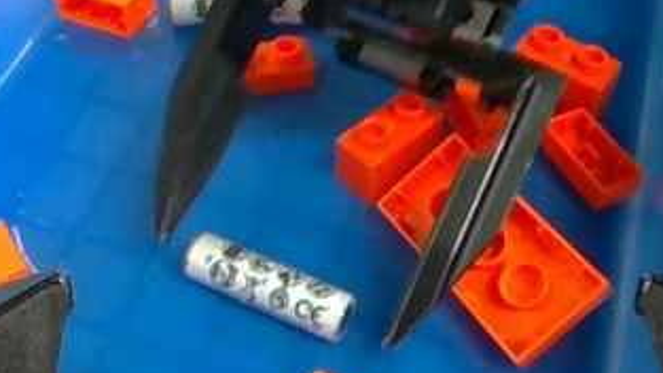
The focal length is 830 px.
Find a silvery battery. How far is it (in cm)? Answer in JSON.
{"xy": [267, 285], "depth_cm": 21.3}
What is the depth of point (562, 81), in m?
0.197
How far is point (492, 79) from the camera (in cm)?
20.3
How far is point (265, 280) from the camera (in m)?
0.213
